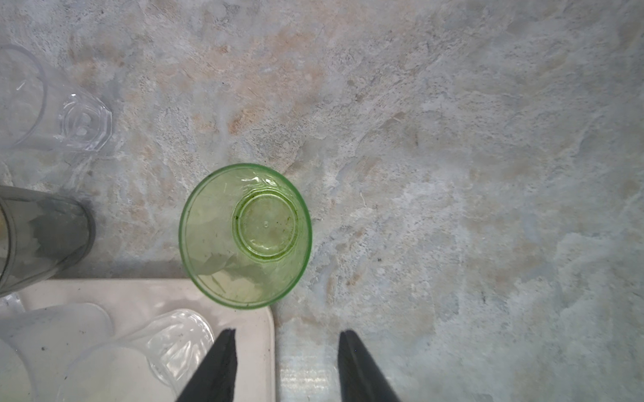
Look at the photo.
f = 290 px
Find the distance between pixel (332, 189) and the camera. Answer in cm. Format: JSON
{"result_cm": 23.4}
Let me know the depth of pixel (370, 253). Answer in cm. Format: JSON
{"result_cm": 23.4}
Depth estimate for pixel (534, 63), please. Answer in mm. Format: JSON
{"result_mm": 237}
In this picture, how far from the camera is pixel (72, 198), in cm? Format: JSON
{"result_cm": 22.9}
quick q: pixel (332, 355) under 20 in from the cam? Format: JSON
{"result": true}
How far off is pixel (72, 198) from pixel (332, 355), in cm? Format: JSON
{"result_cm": 25.3}
